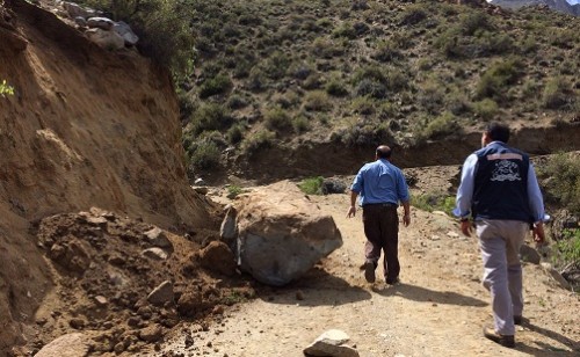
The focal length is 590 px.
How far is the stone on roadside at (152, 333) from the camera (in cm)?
523.8
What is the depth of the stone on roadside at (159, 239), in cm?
681.6
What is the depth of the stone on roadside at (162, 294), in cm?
582.8
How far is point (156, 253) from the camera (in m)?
6.453
